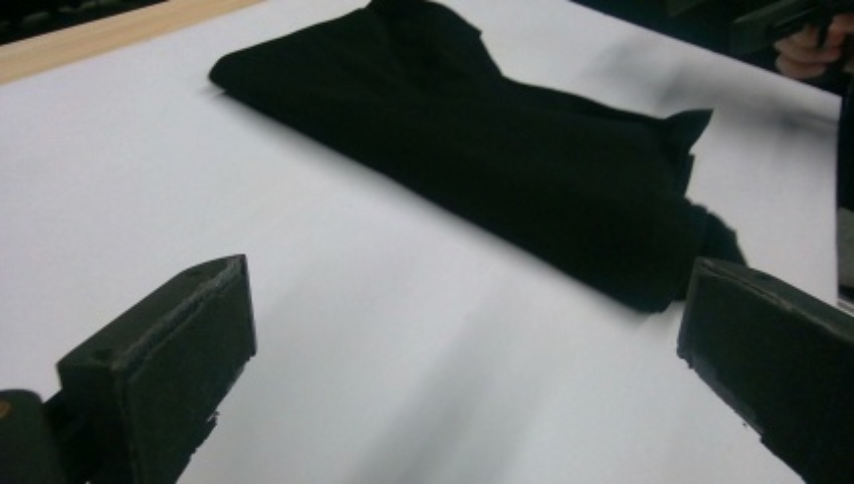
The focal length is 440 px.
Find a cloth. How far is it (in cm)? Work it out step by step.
Position in the image: (484, 152)
Endpoints: (317, 24), (738, 246)
Span in the image = √((738 - 317)² + (246 - 24)²) = 476 px
True span ≈ 33.4 cm
Distance from the camera = focal length · true span / span in the image = 440 · 33.4 / 476 = 30.9 cm
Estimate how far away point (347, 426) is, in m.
0.174
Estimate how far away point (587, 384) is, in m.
0.200
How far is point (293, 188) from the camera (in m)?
0.256
